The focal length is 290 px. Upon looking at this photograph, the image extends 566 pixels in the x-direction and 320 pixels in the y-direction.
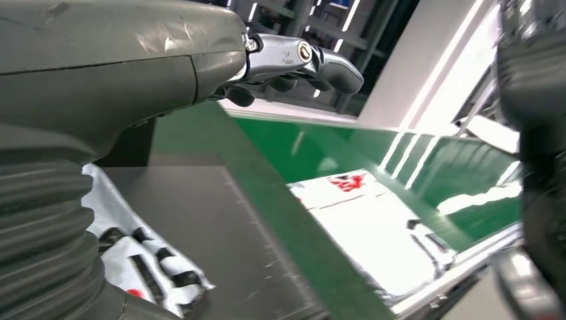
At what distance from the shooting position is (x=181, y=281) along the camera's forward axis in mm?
304

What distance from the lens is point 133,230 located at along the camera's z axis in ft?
1.062
